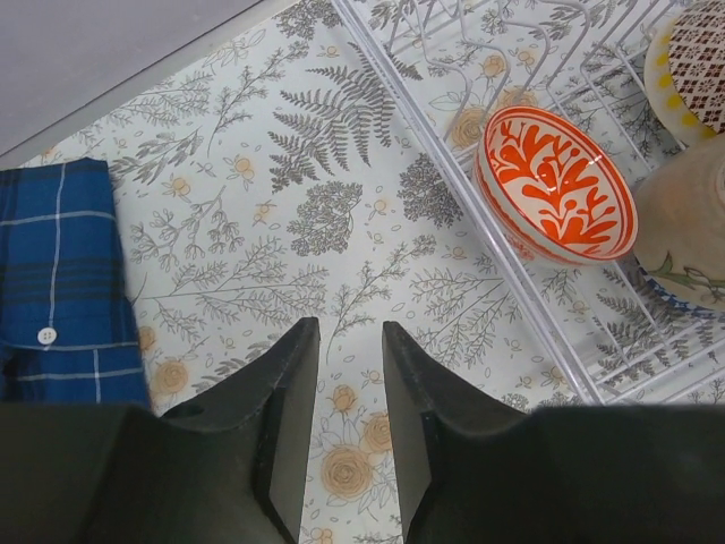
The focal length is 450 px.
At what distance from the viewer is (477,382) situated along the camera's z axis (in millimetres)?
338

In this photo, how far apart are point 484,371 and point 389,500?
12.2 centimetres

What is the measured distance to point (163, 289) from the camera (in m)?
0.370

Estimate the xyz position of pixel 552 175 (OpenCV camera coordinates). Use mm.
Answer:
(141, -72, 314)

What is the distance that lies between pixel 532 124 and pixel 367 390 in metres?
0.225

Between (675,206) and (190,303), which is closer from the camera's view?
(675,206)

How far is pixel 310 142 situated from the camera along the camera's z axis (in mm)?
372

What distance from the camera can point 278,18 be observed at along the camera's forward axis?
38.7 centimetres

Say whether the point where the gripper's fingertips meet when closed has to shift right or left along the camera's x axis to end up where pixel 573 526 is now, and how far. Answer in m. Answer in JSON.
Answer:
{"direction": "right", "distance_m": 0.016}

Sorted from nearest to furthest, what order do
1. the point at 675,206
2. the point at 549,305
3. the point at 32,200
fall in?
the point at 675,206 → the point at 549,305 → the point at 32,200

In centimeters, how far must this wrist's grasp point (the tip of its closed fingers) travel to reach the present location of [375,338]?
20.3

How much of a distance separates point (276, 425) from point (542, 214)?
0.289 meters

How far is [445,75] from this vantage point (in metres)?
0.367

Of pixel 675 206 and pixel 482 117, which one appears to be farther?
pixel 482 117

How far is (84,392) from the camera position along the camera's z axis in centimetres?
33.8

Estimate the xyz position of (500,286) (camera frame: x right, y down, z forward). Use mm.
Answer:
(113, 8, 344)

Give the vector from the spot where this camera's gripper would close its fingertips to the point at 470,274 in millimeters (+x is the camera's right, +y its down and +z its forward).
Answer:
(93, -19, 198)

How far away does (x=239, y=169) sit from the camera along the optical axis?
1.231ft

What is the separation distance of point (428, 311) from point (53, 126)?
14.87 inches

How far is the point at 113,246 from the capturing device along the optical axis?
1.184 ft

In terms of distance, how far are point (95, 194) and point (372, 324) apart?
9.79 inches

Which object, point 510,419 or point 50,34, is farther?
point 50,34

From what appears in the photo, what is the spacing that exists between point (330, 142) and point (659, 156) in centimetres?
26.0

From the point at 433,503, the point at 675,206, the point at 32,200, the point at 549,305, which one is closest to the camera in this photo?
the point at 433,503

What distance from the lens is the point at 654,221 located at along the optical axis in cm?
28.0

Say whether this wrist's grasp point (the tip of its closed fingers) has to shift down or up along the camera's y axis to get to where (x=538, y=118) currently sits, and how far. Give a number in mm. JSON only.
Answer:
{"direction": "up", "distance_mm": 123}

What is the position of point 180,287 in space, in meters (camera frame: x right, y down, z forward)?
(-0.144, 0.009, 0.369)
